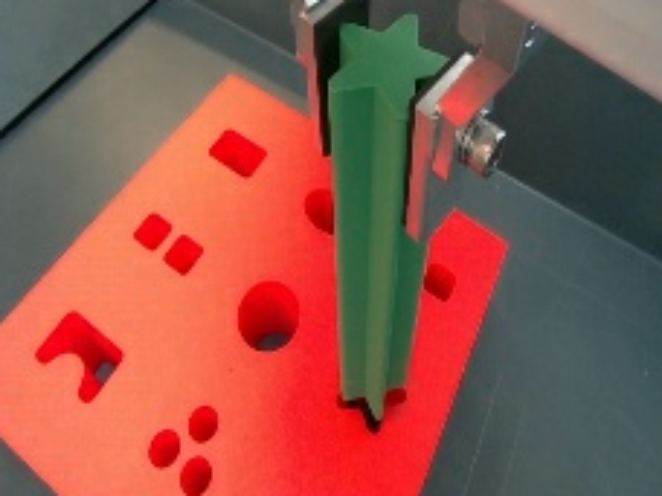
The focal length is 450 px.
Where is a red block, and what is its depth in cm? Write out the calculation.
Position in the image: (169, 378)
Endpoints: (64, 257), (421, 480)
Apparent size = sqrt((421 - 64)**2 + (480 - 257)**2) = 421 px
Physical size ~ 22.3 cm
Depth = focal length * physical size / apparent size = 450 * 22.3 / 421 = 23.8 cm
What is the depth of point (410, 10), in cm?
35.8
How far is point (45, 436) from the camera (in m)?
0.219
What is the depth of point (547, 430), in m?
0.294
